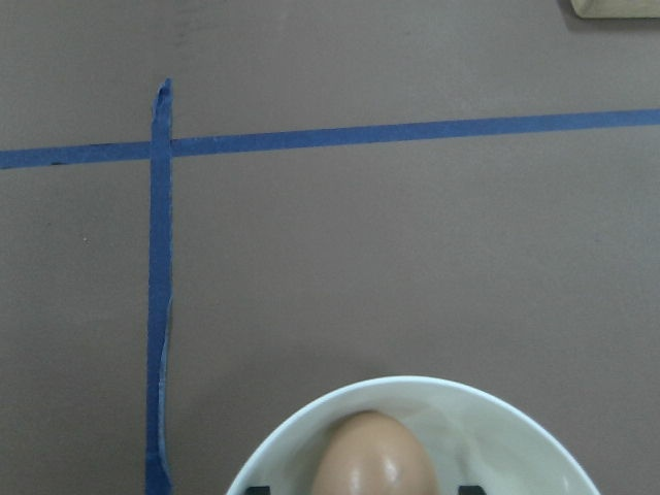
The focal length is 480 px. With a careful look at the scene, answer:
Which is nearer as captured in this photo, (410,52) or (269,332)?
(269,332)

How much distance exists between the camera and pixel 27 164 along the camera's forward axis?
0.225 meters

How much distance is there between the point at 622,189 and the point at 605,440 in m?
0.123

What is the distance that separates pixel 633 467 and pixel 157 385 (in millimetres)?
197

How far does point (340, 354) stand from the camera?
203 mm

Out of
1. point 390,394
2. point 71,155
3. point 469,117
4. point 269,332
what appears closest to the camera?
point 390,394

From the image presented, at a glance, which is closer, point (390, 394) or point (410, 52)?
point (390, 394)

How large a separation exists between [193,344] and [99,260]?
57 millimetres

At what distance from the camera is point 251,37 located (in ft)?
0.855

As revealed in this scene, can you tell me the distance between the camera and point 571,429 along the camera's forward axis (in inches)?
7.81

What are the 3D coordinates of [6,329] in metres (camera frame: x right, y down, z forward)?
(-0.134, 0.033, 0.197)

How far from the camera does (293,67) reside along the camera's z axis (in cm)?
25.5

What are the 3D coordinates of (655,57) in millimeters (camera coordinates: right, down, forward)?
(188, -112, 276)

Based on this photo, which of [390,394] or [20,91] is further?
[20,91]

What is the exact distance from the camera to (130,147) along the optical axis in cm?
23.2

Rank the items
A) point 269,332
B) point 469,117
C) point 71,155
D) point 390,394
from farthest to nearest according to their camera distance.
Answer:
1. point 469,117
2. point 71,155
3. point 269,332
4. point 390,394

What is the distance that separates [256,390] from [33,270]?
4.33 inches

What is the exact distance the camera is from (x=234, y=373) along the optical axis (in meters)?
0.197

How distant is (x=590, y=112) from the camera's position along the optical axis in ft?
0.845

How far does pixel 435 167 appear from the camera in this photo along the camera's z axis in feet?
0.784

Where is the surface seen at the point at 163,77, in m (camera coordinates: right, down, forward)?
(-0.086, -0.089, 0.247)

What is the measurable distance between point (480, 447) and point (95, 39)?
26.7 centimetres

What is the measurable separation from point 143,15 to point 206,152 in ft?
0.308
